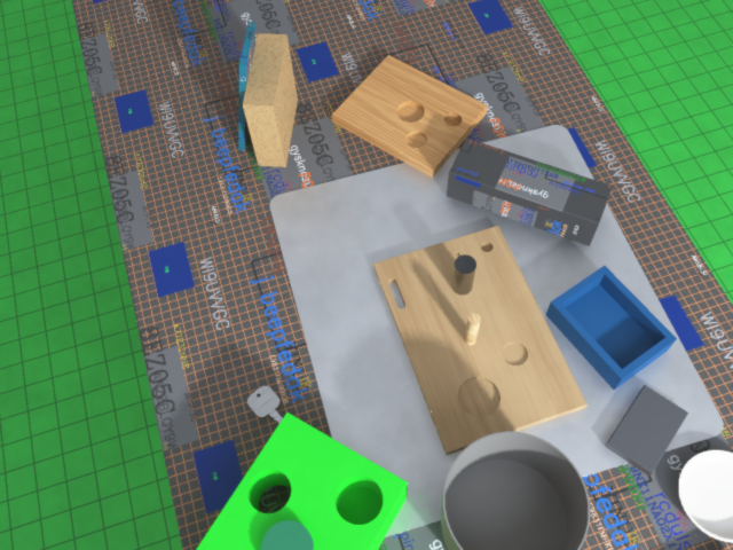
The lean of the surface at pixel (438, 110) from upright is 90 degrees.
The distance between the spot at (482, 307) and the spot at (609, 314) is 4.9 inches.
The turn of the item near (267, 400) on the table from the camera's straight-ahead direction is 37 degrees.
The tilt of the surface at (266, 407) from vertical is 89 degrees.
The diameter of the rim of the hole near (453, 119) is 0.8 inches.
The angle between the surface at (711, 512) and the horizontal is 0 degrees.
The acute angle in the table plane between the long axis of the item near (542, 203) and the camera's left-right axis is 25 degrees.
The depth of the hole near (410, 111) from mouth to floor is 0.3 inches.
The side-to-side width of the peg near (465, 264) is 0.8 inches.
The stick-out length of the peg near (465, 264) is 1.7 inches.
